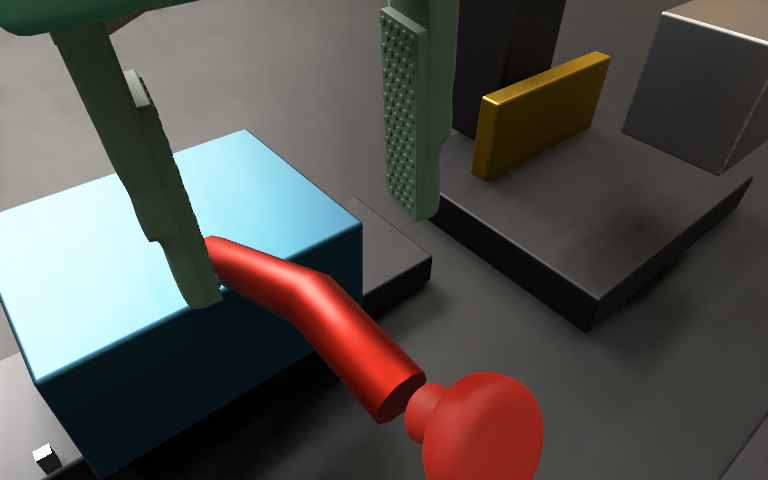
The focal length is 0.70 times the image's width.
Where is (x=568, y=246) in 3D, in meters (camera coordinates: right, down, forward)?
(0.114, 0.004, 0.334)

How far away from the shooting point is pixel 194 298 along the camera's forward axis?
16.6 cm

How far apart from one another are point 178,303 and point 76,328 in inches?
1.41

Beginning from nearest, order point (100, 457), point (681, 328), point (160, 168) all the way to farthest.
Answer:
point (160, 168)
point (100, 457)
point (681, 328)

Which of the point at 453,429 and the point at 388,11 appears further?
the point at 388,11

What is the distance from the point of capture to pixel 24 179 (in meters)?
0.425

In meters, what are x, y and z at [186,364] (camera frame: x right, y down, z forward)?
(-0.081, 0.051, 0.223)

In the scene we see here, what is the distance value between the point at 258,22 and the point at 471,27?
408mm

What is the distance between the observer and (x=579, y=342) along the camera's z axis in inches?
12.44

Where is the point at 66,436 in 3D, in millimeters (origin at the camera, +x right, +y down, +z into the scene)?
(-141, 87, 241)

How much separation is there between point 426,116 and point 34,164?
40.5 cm

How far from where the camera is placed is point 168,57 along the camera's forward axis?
608 millimetres

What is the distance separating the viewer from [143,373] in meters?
0.210

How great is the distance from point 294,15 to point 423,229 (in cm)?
46.3

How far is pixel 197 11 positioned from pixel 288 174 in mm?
559

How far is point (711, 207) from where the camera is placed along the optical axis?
0.368 meters

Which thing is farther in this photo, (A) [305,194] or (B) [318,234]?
(A) [305,194]

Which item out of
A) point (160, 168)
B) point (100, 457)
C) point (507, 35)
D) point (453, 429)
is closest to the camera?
point (453, 429)

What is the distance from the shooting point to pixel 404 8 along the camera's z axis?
156mm

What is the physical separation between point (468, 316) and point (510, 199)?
0.300ft

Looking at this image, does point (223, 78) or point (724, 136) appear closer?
point (724, 136)

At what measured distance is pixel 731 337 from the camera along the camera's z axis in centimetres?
32.2

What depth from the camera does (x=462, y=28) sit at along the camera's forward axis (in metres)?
0.389
